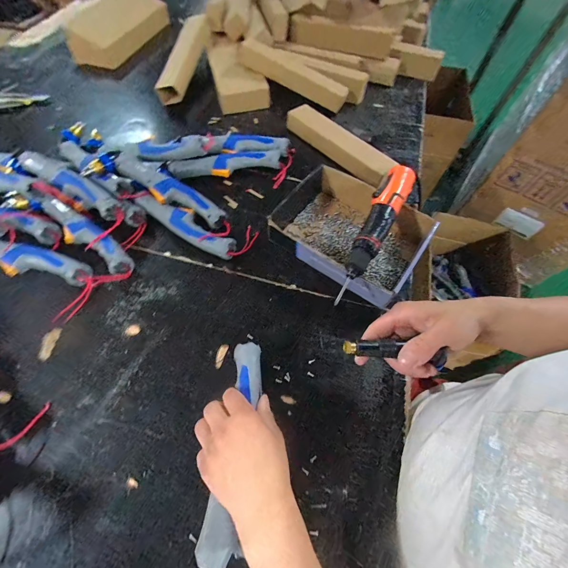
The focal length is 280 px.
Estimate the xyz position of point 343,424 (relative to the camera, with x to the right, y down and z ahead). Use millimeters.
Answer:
(82, 193, 391)

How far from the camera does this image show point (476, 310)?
0.316m

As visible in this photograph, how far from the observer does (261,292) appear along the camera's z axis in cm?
48.1

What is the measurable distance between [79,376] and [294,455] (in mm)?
329

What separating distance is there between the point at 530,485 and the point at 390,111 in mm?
793

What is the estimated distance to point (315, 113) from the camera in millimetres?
637

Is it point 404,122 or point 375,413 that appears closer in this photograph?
point 375,413

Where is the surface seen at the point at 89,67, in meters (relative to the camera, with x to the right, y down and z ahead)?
(-0.554, -0.615, 0.809)

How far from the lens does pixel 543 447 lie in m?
0.220

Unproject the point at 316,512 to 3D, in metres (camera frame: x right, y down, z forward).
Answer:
(0.039, 0.277, 0.345)

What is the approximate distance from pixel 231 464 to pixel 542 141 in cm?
127.0

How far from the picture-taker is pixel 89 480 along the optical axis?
1.184 feet

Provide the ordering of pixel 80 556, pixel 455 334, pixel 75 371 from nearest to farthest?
pixel 455 334, pixel 80 556, pixel 75 371

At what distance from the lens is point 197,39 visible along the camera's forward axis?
739 mm

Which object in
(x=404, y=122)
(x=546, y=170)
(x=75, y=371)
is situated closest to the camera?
(x=75, y=371)

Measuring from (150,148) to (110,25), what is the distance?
0.758 m

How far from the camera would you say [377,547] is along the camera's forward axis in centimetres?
33.2

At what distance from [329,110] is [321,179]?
0.973 feet

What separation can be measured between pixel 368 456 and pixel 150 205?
54.6cm

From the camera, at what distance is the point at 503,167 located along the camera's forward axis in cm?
103.3

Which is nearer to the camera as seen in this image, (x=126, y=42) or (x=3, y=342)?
(x=3, y=342)

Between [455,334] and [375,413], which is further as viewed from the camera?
[375,413]

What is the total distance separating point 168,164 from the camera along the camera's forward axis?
23.01 inches
